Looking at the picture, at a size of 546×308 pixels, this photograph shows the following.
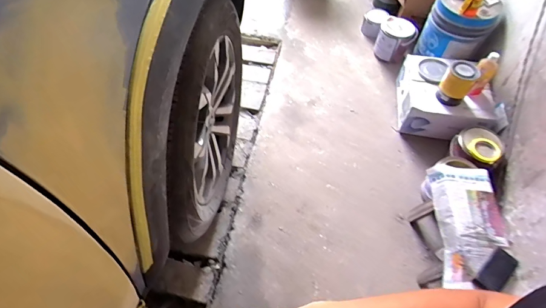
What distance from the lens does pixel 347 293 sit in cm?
111.2

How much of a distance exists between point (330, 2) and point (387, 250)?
1.474 m

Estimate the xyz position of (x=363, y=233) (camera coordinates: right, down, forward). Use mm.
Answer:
(327, 286, 1230)

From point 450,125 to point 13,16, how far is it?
57.00 inches

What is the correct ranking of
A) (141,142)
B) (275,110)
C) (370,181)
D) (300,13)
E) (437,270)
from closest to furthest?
(141,142)
(437,270)
(370,181)
(275,110)
(300,13)

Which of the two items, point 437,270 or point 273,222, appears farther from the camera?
point 273,222

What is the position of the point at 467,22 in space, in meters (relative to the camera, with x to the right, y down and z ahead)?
(0.802, -0.541, 1.406)

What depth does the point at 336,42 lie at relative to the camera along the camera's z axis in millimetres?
1777

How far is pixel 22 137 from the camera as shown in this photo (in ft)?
0.925

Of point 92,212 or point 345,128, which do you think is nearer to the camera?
point 92,212

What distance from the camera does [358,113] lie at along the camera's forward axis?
60.00 inches

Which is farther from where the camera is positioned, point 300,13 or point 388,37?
point 300,13

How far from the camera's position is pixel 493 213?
1008mm

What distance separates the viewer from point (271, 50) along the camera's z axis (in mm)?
1751

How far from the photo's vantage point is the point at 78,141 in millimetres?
347

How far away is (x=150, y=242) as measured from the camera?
59.5cm

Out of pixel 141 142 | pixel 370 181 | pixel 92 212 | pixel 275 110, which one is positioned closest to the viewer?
pixel 92 212

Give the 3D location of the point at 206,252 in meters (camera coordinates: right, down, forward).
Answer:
(-0.235, 0.349, 1.208)

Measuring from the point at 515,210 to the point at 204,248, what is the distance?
1.108 metres

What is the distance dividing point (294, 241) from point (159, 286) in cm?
47.7

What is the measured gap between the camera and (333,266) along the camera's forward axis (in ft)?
3.781

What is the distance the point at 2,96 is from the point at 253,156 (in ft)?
3.725

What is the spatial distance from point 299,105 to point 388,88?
0.461 metres
